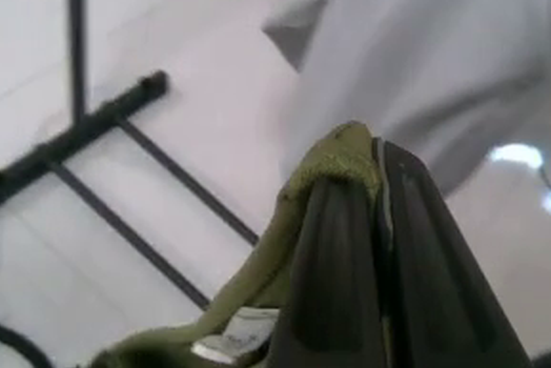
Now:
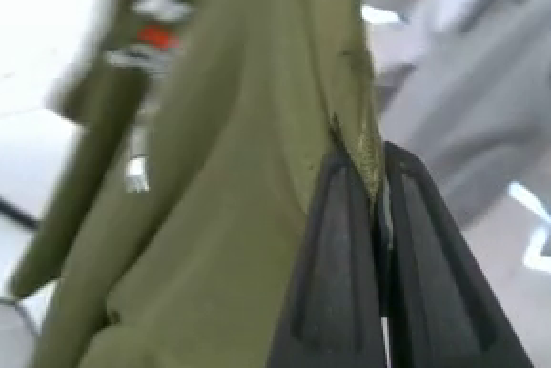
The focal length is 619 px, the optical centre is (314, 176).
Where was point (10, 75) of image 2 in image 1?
out of view
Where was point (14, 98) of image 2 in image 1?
out of view
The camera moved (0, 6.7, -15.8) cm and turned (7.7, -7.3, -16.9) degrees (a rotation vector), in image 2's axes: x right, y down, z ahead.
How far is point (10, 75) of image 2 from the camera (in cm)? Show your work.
In image 1: out of view, so can't triangulate
Depth ≈ 119.1 cm
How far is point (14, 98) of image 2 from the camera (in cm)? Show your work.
In image 1: out of view, so can't triangulate
Depth ≈ 116.6 cm
